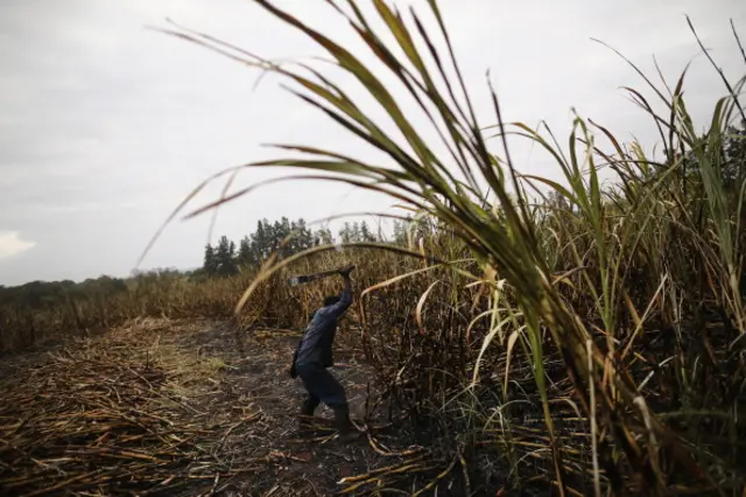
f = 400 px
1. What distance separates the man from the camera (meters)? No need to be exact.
roughly 4.3 metres
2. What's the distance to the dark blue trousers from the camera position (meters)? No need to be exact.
roughly 4.1 metres
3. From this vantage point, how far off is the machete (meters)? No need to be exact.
roughly 4.1 metres
